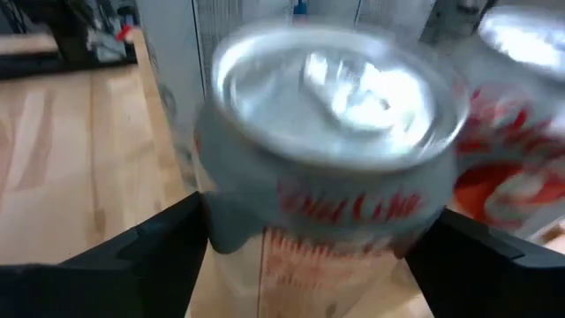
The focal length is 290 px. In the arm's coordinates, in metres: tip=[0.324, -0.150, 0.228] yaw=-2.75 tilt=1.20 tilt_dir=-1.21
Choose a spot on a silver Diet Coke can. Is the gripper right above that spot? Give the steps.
Silver Diet Coke can: at (331, 177)
Going straight down, the gripper lands at: (307, 205)
Offset right in the picture ≈ -0.004 m
Offset up in the picture ≈ -0.029 m (measured in the arm's xy plane; from this camera angle, the point appears above the landing spot)
Picture right, in the arm's axes = (cos(yaw), sin(yaw)) = (cos(-2.75), sin(-2.75)) = (-0.924, -0.382)
Picture up, in the arm's axes = (-sin(yaw), cos(yaw)) = (0.382, -0.924)
Move = offset right × picture right + offset up × picture up = -0.004 × (-0.924, -0.382) + (-0.029) × (0.382, -0.924) = (-0.007, 0.028) m
Goal = tip + move = (0.324, -0.150) + (-0.007, 0.028) = (0.317, -0.122) m
Distance to move = √((-0.007)² + 0.028²) = 0.029 m
Lined up (within 0.02 m)? 0.029 ≥ 0.02, so no
